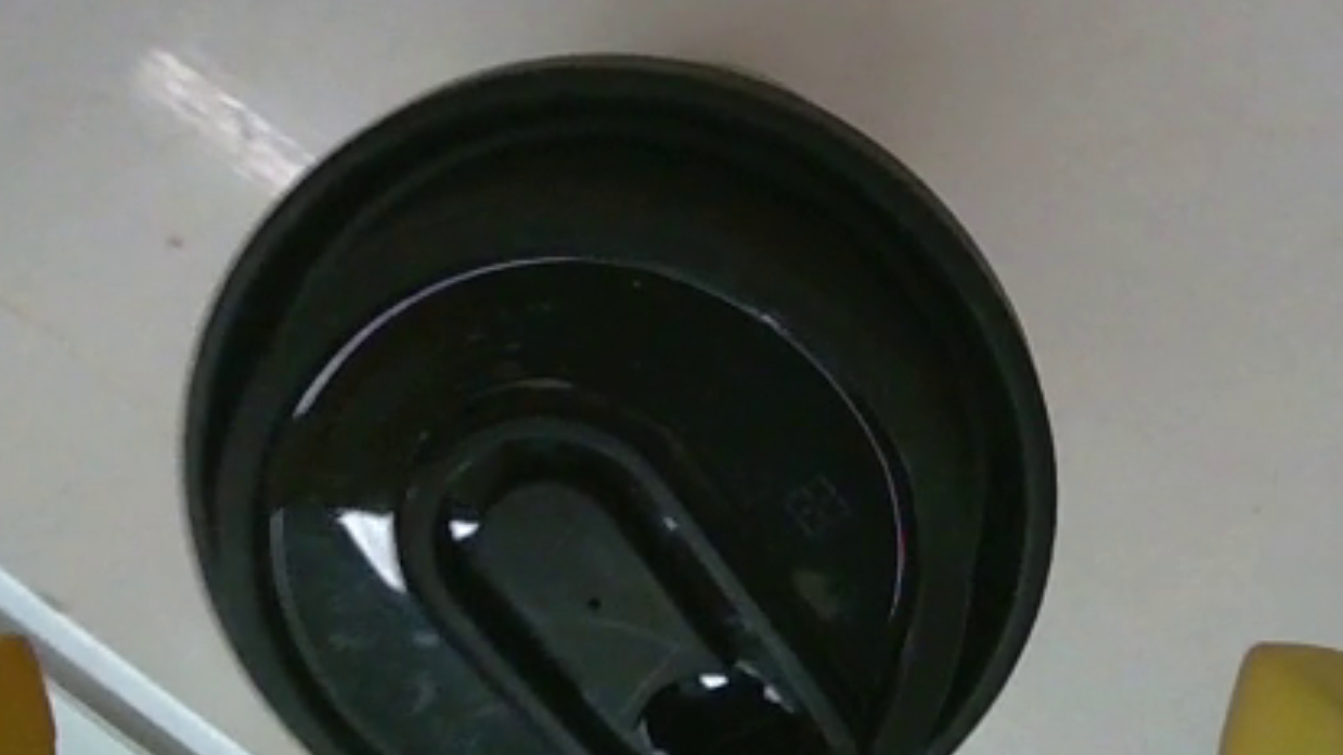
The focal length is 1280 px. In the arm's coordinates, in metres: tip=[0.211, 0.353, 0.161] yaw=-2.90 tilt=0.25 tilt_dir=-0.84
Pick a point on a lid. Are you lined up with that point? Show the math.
Lid: at (622, 453)
Spot straight below the gripper: (666, 569)
Error right in the picture ≈ -0.003 m
Error up in the picture ≈ 0.011 m
Picture right, in the arm's axes = (cos(yaw), sin(yaw)) = (cos(-2.90), sin(-2.90)) = (-0.971, -0.239)
Picture up, in the arm's axes = (-sin(yaw), cos(yaw)) = (0.239, -0.971)
Move = error right * picture right + error up * picture up = -0.003 * (-0.971, -0.239) + 0.011 * (0.239, -0.971) = (0.006, -0.010) m
Target = tip + move = (0.211, 0.353) + (0.006, -0.010) = (0.217, 0.343) m
Distance to move = sqrt(0.006^2 + (-0.010)^2) = 0.012 m
Lined up (within 0.02 m)? 0.012 < 0.02, so yes
